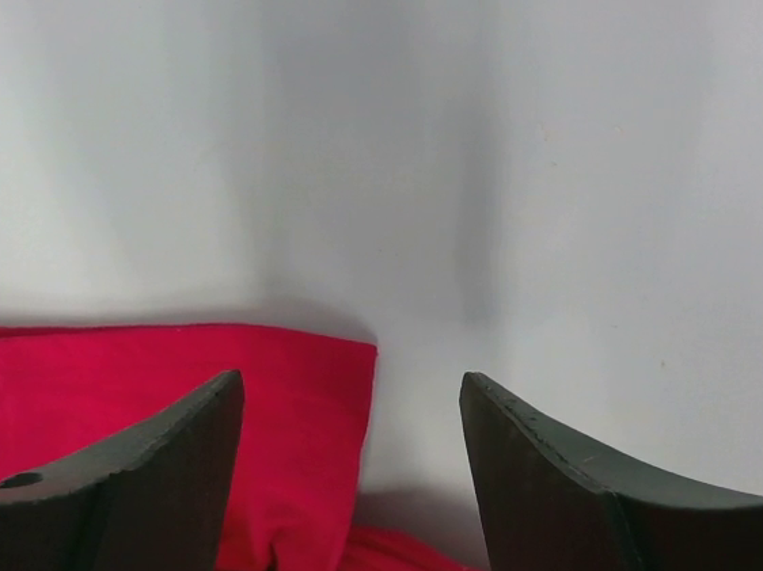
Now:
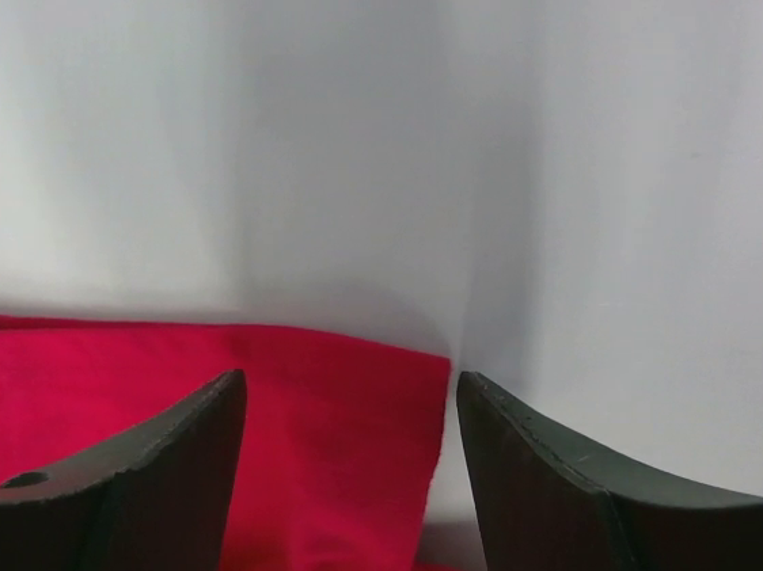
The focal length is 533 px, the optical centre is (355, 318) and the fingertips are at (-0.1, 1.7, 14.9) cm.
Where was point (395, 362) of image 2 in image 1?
[328, 349]
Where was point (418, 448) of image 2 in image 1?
[352, 423]
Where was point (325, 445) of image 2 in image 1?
[271, 421]
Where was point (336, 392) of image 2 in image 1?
[280, 376]
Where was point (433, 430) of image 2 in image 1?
[363, 407]
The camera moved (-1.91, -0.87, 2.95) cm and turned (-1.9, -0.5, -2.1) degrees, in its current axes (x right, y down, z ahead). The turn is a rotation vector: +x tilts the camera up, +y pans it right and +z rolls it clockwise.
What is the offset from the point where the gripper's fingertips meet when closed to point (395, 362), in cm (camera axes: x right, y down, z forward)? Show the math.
Match in image 1: (328, 349)
Lens distortion: small
Corrected for the turn = (328, 349) rotated by (1.9, 0.5, 2.1) degrees = (332, 330)
Disparity in x = 332 − 395 = -63 px
Pixels from centre = 332 − 355 = -23 px
Depth = (focal length × move right − pixels from centre × move ahead) ÷ disparity = (533 × (-1.91) − (-23) × 2.95) ÷ (-63) = (-1018.03 − (-67.85)) ÷ (-63) = -950.18 ÷ (-63) = 15.1 cm
Right of the camera = (x − centre x) × depth ÷ focal length = (395 − 355) × 15.1 ÷ 533 = 1.1 cm
Down from the camera = (y − centre y) × depth ÷ focal length = (362 − 318) × 15.1 ÷ 533 = 1.2 cm
From the fingertips = (right, down, depth) − fingertips = (1.1, 1.2, 15.1) − (-0.1, 1.7, 14.9) = (1.2, -0.5, 0.2) cm
If I closed now, would that point be between the fingertips? yes
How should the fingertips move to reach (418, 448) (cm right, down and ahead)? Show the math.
Match in image 1: (352, 423)
Lens distortion: small
Corrected for the turn = (352, 423) rotated by (1.9, 0.5, 2.1) degrees = (353, 405)
Disparity in x = 353 − 418 = -65 px
Pixels from centre = 353 − 355 = -2 px
Depth = (focal length × move right − pixels from centre × move ahead) ÷ disparity = (533 × (-1.91) − (-2) × 2.95) ÷ (-65) = (-1018.03 − (-5.9)) ÷ (-65) = -1012.13 ÷ (-65) = 15.6 cm
Right of the camera = (x − centre x) × depth ÷ focal length = (418 − 355) × 15.6 ÷ 533 = 1.8 cm
Down from the camera = (y − centre y) × depth ÷ focal length = (448 − 318) × 15.6 ÷ 533 = 3.8 cm
From the fingertips = (right, down, depth) − fingertips = (1.8, 3.8, 15.6) − (-0.1, 1.7, 14.9) = (1.9, 2.1, 0.7) cm
If I closed now, would that point be between the fingertips? maybe
